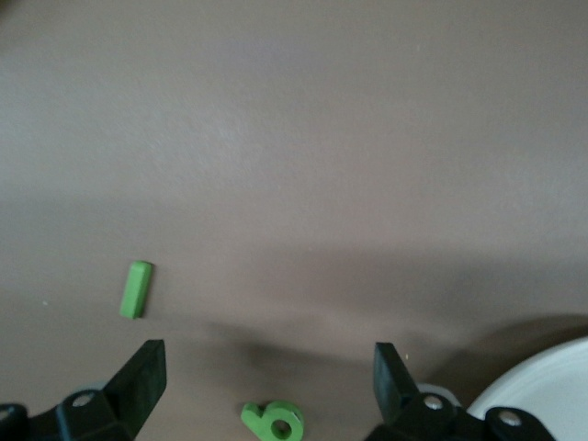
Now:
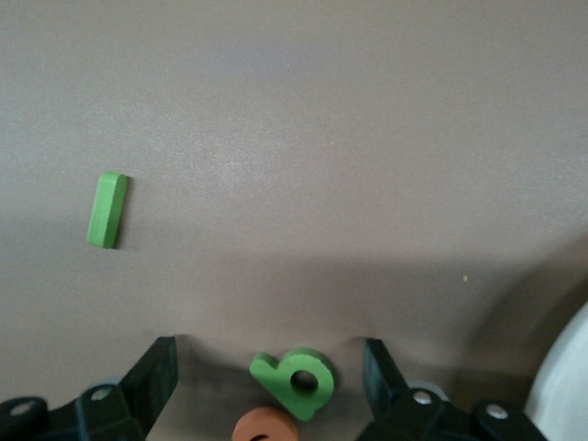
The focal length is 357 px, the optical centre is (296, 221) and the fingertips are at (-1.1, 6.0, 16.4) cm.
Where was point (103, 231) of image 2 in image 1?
[133, 308]
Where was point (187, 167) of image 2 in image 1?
[200, 253]
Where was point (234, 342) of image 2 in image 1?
[229, 393]
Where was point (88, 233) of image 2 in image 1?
[121, 309]
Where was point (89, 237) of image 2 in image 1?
[122, 312]
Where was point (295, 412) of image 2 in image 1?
out of view
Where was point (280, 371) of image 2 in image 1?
[263, 419]
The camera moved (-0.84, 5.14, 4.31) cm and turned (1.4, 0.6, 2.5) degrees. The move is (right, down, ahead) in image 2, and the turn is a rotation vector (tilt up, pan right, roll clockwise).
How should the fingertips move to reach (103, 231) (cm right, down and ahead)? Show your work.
In image 1: (133, 308)
Lens distortion: small
Without the rotation = (133, 308) rotated by (-1.4, -0.6, -2.5) degrees = (132, 325)
Parallax in y = 325 − 231 = 94 px
Pixels from centre = 325 − 221 = 104 px
Depth = (focal length × move down − pixels from centre × move ahead) ÷ parallax = (357 × 5.14 − 104 × 4.31) ÷ 94 = (1834.98 − 448.24) ÷ 94 = 1386.74 ÷ 94 = 14.8 cm
Right of the camera = (x − centre x) × depth ÷ focal length = (103 − 296) × 14.8 ÷ 357 = -8.0 cm
Down from the camera = (y − centre y) × depth ÷ focal length = (231 − 221) × 14.8 ÷ 357 = 0.4 cm
Offset = (right, down, depth) − fingertips = (-8.0, 0.4, 14.8) − (-1.1, 6.0, 16.4) = (-6.9, -5.6, -1.6) cm
Would closing now pinch that exact spot? no
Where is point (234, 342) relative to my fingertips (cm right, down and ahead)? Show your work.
In image 1: (229, 393)
Lens distortion: small
Without the rotation = (229, 393) rotated by (-1.4, -0.6, -2.5) degrees = (232, 407)
Parallax in y = 407 − 342 = 65 px
Pixels from centre = 407 − 221 = 186 px
Depth = (focal length × move down − pixels from centre × move ahead) ÷ parallax = (357 × 5.14 − 186 × 4.31) ÷ 65 = (1834.98 − 801.66) ÷ 65 = 1033.32 ÷ 65 = 15.9 cm
Right of the camera = (x − centre x) × depth ÷ focal length = (234 − 296) × 15.9 ÷ 357 = -2.8 cm
Down from the camera = (y − centre y) × depth ÷ focal length = (342 − 221) × 15.9 ÷ 357 = 5.4 cm
Offset = (right, down, depth) − fingertips = (-2.8, 5.4, 15.9) − (-1.1, 6.0, 16.4) = (-1.7, -0.6, -0.5) cm
Would closing now pinch that exact spot? yes
